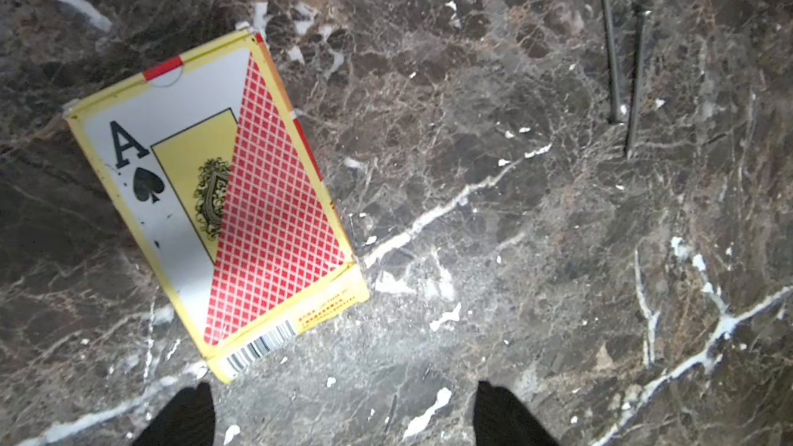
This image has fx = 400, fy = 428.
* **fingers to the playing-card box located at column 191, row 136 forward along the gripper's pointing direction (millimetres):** 65
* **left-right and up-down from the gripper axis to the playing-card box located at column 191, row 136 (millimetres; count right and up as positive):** [-52, +38]
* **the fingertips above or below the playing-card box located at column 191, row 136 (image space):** below
